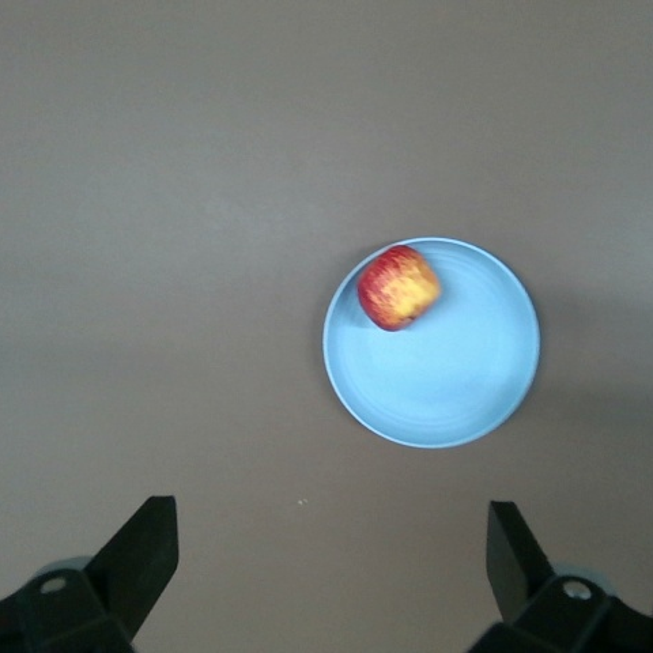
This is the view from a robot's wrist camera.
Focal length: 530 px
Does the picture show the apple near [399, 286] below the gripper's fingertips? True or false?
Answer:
False.
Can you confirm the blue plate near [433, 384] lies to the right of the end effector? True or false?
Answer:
true
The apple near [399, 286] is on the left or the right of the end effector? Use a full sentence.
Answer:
Aligning the TCP with the apple near [399, 286] requires a shift to the right.
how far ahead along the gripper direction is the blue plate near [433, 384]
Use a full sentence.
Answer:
In the pointing direction, the distance still to close between the jaws and the blue plate near [433, 384] is 14.0 inches.
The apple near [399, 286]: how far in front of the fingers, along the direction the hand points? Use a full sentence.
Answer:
For the fingertips to be even with the apple near [399, 286], the arm must advance 11.3 inches.
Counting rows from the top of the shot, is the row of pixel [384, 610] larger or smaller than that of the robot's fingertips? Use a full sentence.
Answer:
The row number is larger for pixel [384, 610].
